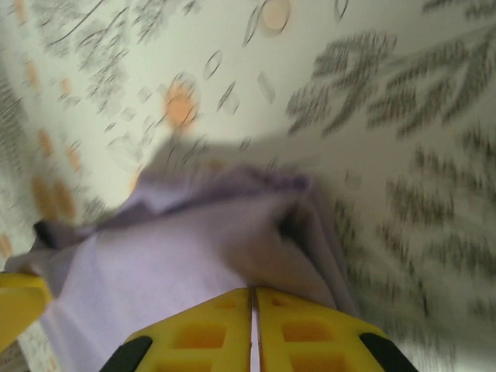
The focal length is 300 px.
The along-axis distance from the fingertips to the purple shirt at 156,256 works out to 3.6 cm.
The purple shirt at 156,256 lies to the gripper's left.
